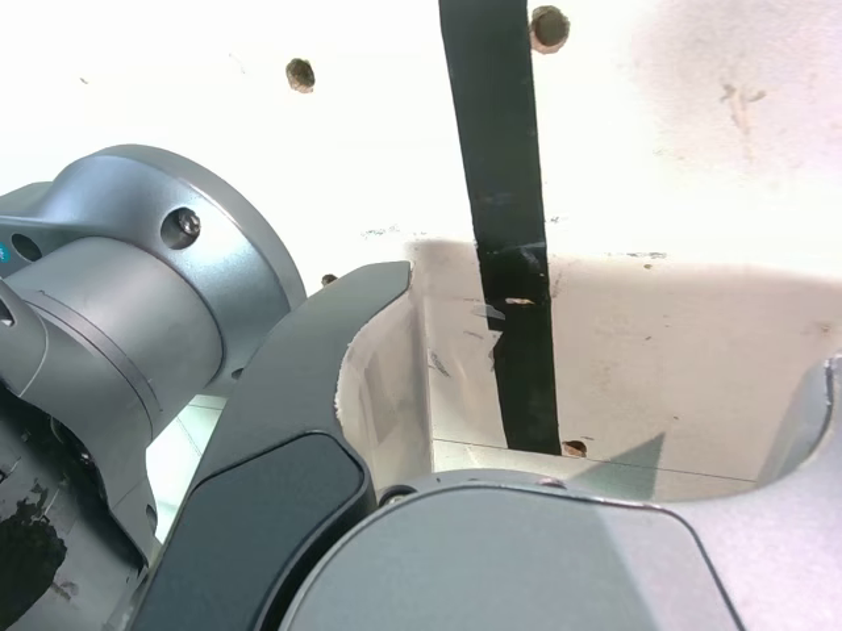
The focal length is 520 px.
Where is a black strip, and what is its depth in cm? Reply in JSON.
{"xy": [508, 224], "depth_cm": 14.4}
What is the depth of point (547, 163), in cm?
13.1
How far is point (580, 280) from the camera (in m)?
0.147
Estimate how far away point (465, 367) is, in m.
0.182
